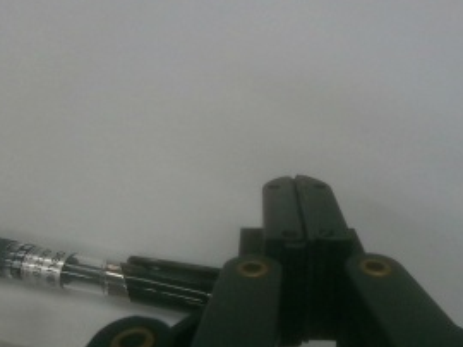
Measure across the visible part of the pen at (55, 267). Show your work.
Actual size ≈ 1.2 cm
Edges: (52, 288), (58, 250)
Size in pixels = √((58 − 52)² + (288 − 250)²) = 38 px
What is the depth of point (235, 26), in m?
0.18
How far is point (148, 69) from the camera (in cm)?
17.0
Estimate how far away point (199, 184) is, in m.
0.14
